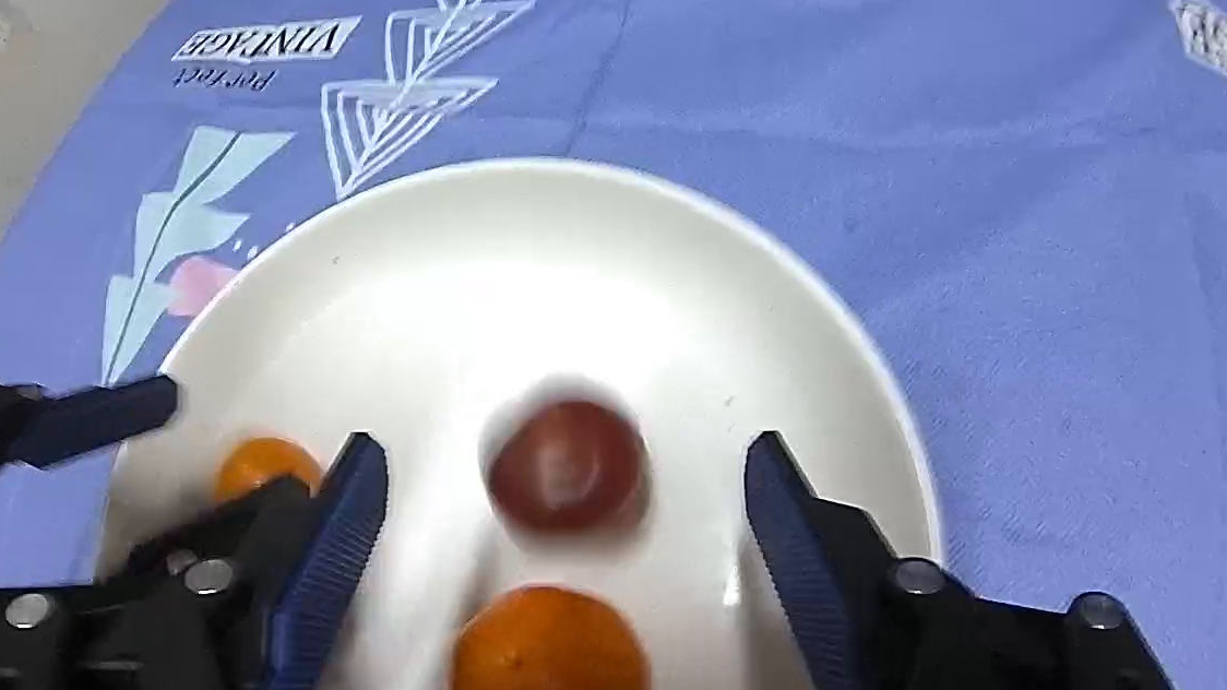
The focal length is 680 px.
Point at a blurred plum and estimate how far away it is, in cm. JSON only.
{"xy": [566, 479], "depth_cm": 16.0}
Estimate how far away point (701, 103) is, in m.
0.26
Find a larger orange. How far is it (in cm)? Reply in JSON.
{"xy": [551, 676], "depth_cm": 12.2}
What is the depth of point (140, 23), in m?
1.12
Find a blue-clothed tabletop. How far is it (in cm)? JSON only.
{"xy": [893, 21], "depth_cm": 25.4}
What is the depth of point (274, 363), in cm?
22.5
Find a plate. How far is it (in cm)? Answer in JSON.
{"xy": [566, 228], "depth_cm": 21.2}
